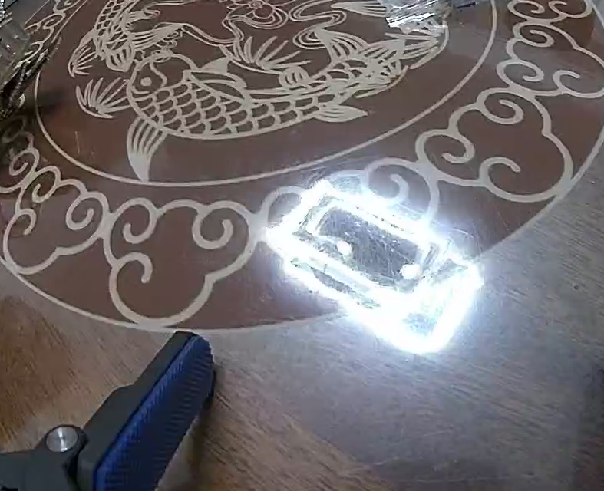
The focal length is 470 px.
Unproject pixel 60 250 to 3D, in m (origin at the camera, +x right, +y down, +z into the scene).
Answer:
(-0.096, 0.004, 0.168)

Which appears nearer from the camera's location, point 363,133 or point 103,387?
point 103,387

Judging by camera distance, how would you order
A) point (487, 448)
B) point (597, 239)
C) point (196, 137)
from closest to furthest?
point (487, 448) → point (597, 239) → point (196, 137)

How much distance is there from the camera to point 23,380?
143 millimetres

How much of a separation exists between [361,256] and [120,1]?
0.850ft

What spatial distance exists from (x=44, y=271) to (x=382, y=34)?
0.581ft

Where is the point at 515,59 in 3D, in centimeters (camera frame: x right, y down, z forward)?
(9.0, -8.0, 17.7)

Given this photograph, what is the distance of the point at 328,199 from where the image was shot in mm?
155

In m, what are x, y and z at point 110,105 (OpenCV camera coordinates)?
(-0.095, -0.064, 0.209)

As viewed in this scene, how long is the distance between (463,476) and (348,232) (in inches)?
3.16

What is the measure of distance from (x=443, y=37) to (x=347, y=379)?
15.5 cm

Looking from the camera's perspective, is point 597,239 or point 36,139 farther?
point 36,139

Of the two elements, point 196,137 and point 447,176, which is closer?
point 447,176

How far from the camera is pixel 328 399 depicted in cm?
12.2

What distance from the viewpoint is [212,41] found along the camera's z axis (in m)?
0.221

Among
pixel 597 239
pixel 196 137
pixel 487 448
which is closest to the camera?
pixel 487 448

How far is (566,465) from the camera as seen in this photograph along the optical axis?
0.098 metres

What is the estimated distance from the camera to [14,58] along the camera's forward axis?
0.198 metres

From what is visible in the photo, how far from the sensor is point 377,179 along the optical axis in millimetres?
156

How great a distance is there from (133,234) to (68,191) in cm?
4.7

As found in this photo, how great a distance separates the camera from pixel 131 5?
26.9 cm

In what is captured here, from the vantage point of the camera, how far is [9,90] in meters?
0.202

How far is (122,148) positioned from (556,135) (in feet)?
0.576
